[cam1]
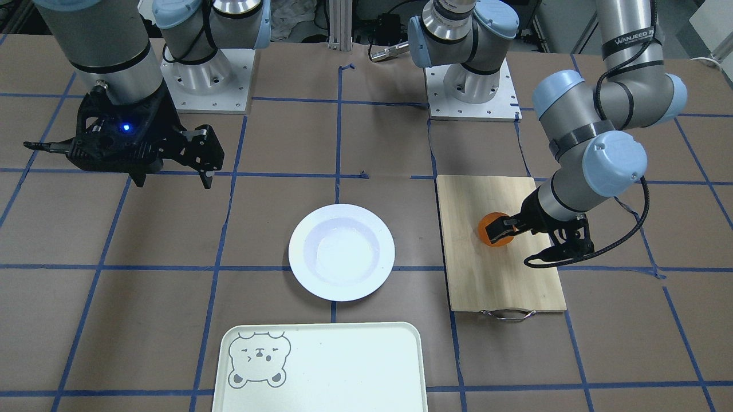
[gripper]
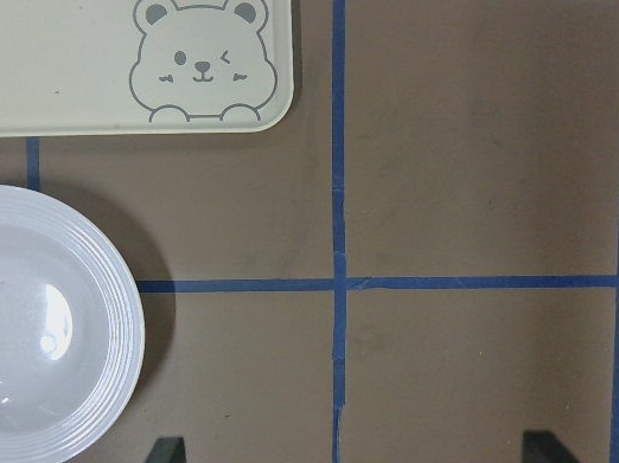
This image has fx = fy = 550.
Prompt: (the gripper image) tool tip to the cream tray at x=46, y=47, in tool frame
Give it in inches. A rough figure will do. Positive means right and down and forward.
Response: (-9, -7, +12)

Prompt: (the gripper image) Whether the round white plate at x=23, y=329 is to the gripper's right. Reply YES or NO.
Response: NO

